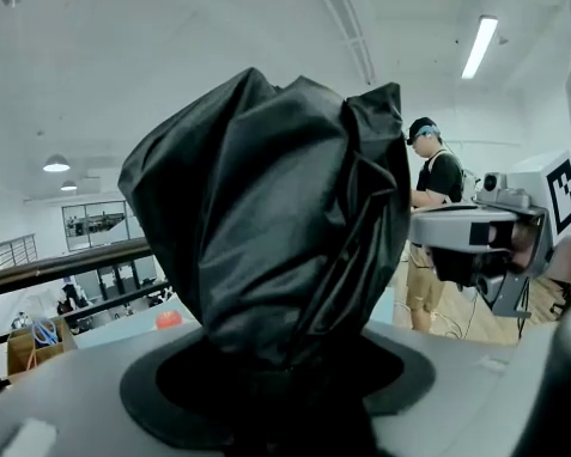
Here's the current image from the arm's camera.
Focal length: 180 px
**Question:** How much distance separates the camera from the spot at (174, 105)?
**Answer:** around 3.30 m

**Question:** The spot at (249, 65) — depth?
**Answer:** around 2.63 m

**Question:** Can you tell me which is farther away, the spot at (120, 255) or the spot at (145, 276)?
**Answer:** the spot at (145, 276)

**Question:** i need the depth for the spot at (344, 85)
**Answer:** around 3.39 m

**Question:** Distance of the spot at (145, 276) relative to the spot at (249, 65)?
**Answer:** around 8.91 m

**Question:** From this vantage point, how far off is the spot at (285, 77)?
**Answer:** around 3.08 m

